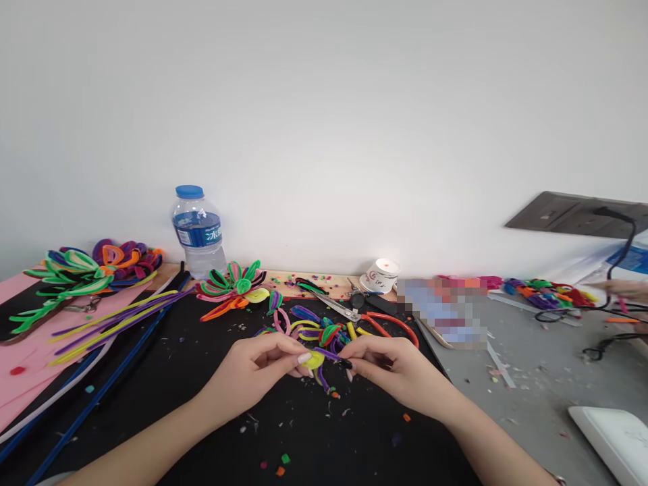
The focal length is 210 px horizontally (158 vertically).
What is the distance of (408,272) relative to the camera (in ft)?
1.675

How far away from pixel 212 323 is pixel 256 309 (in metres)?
0.069

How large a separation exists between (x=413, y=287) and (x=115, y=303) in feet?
1.922

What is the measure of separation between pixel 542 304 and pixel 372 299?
34.7 centimetres

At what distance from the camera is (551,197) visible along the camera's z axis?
0.347 metres

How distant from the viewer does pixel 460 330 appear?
374mm

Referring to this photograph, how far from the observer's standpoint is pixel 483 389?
0.296 meters

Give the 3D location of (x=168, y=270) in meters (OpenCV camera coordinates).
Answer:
(-0.304, 0.073, 0.400)

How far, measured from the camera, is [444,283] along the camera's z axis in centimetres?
48.3

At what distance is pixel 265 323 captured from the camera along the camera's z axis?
33.3 centimetres

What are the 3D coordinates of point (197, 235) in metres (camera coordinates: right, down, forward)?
(-0.184, -0.015, 0.300)

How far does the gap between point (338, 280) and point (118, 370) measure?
36.5cm

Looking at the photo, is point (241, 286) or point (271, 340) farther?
point (241, 286)

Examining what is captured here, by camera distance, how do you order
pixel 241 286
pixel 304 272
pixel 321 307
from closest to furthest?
pixel 241 286, pixel 321 307, pixel 304 272

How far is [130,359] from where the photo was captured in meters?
0.256

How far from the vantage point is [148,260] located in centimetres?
36.6

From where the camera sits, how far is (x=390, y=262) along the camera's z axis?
1.404ft

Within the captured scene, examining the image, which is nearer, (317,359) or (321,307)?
(317,359)

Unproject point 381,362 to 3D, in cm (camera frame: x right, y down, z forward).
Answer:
(6.6, 18.3, 24.9)

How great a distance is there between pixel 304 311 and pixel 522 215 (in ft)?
1.380

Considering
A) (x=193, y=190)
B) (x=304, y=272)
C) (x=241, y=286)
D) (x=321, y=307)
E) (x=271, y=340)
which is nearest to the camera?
(x=271, y=340)

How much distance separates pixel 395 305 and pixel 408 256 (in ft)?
0.613

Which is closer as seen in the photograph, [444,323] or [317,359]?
[317,359]
